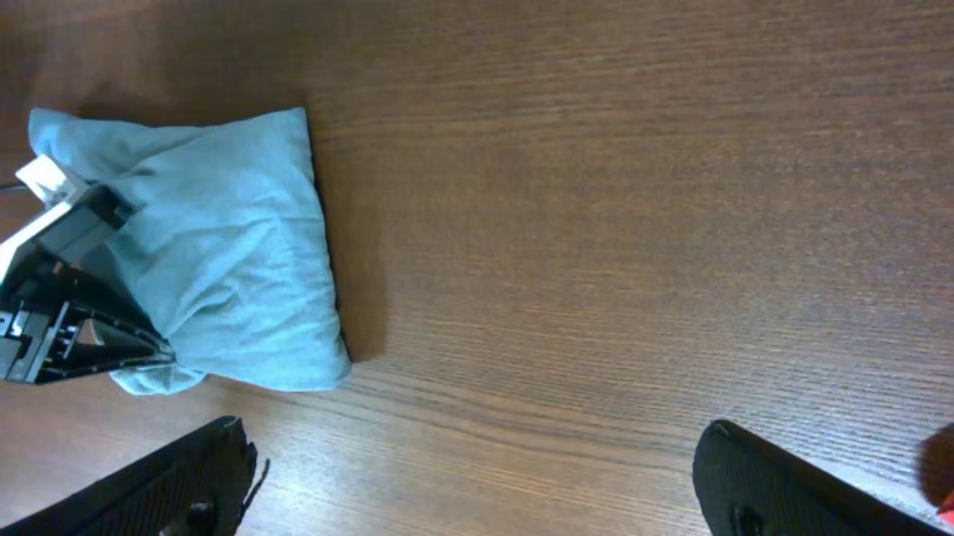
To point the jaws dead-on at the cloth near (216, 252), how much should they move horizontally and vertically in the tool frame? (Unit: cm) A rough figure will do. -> 15 cm to the left; 4 cm down
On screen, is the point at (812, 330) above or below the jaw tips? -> Above
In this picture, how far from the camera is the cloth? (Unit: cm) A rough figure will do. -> Approximately 28 cm
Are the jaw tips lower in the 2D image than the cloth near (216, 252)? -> Yes
